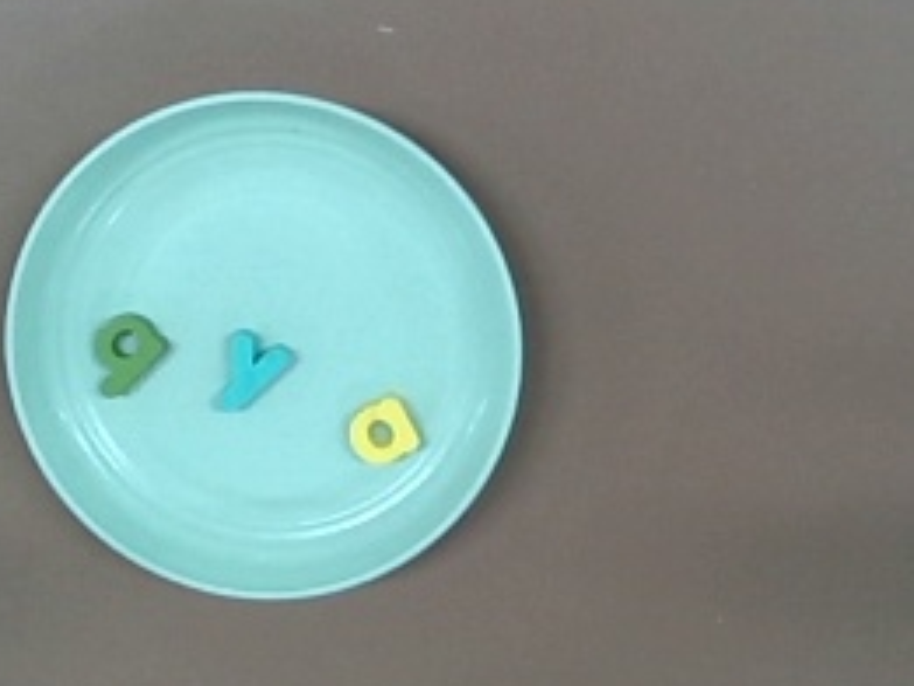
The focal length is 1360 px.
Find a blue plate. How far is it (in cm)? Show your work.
Position in the image: (320, 425)
Edges: (8, 346), (520, 346)
Span in pixels = 520 - 8 = 512 px
Physical span ~ 19.8 cm
Distance from the camera = focal length * physical span / span in pixels = 1360 * 19.8 / 512 = 52.6 cm
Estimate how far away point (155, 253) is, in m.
0.53
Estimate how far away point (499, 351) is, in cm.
52.1
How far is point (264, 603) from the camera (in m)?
0.56
